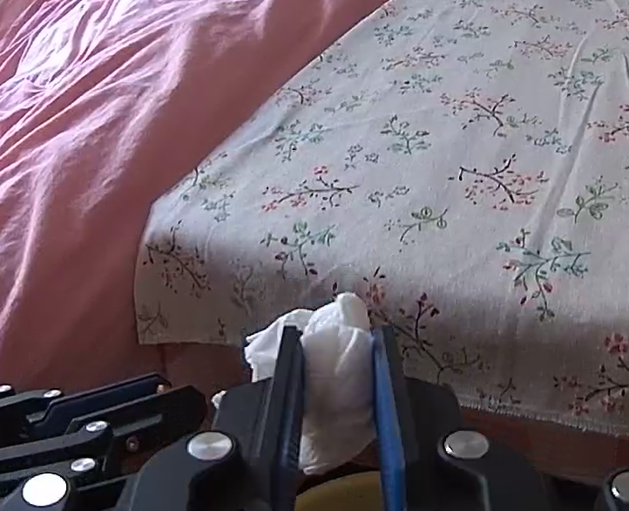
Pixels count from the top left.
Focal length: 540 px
Operator: How far is the spot at (80, 30) to the crumpled white tissue near (334, 378)?
Robot: 91.4 cm
Operator: Tell me how far into the scene the spot at (334, 487) sits, measured from the camera.
Robot: 34.9 cm
Operator: How far does the crumpled white tissue near (334, 378) lie from the point of view of this shot?
Robot: 12.5 cm
Operator: Which is nearest the camera out of the spot at (489, 41) and the spot at (587, 165)?
Robot: the spot at (587, 165)
Operator: How far is the spot at (80, 30) from where the picture was taken?
Robot: 82.2 cm
Operator: Can you tell how far the spot at (398, 68) is from the camera?
Robot: 43.5 cm
